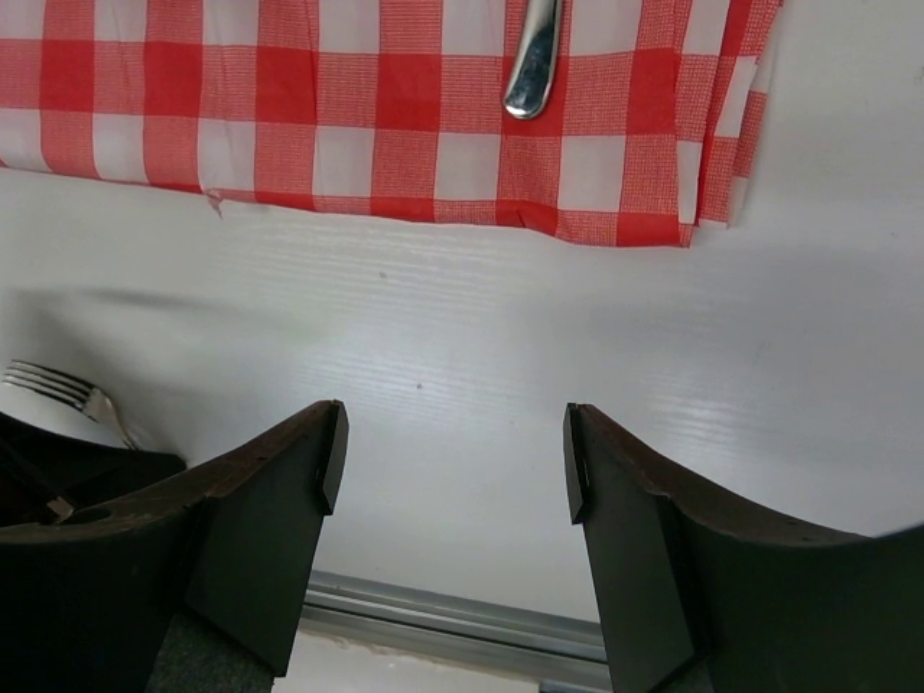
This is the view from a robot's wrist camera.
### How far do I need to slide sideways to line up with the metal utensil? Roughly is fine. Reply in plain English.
27 millimetres right to line up with the metal utensil.

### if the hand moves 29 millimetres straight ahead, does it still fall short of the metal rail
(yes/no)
no

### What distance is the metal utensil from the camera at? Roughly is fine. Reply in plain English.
About 231 millimetres.

